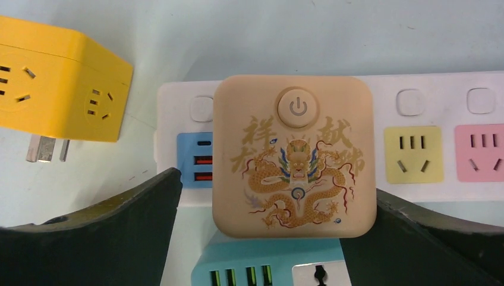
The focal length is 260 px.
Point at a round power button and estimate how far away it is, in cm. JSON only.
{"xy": [298, 103], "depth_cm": 8.6}
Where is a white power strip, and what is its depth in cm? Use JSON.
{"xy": [445, 100], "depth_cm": 15.2}
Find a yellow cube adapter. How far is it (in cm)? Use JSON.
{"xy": [65, 78], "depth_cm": 13.4}
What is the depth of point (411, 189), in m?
0.15
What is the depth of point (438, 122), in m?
0.15
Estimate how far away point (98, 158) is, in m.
0.19
